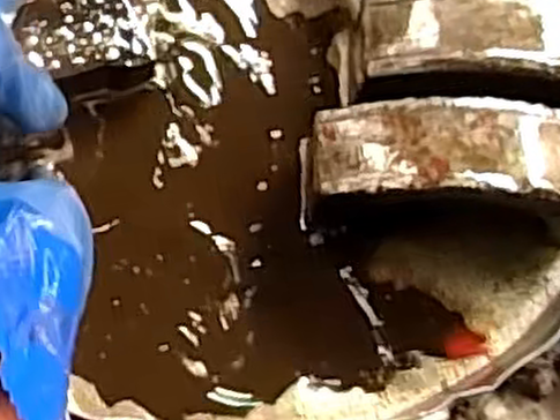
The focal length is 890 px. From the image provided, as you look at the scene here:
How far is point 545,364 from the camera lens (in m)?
0.871

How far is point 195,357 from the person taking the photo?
549 mm

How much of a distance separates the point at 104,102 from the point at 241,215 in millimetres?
116

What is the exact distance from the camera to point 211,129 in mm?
592

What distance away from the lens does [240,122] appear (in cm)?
59.8

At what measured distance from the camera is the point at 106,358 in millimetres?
534

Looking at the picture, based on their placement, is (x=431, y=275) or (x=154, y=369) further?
(x=431, y=275)

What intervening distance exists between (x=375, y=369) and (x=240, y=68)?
21.3 centimetres

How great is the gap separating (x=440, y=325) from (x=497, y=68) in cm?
16.0

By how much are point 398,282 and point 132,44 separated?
0.744 ft

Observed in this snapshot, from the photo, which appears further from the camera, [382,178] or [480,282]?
[480,282]

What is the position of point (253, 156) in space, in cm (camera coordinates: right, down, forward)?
(-1.8, -3.5, 59.4)

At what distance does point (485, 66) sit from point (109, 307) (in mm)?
268

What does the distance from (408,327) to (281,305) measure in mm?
79

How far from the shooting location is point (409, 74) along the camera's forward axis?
0.562m

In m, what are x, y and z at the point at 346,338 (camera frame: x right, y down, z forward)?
(0.039, 0.078, 0.571)

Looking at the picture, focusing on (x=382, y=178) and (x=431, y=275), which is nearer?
(x=382, y=178)

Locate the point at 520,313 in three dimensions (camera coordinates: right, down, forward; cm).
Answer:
(14.4, 6.2, 59.2)

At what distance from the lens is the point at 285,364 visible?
1.833ft

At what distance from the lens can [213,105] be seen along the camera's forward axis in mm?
597

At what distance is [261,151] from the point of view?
0.596 m
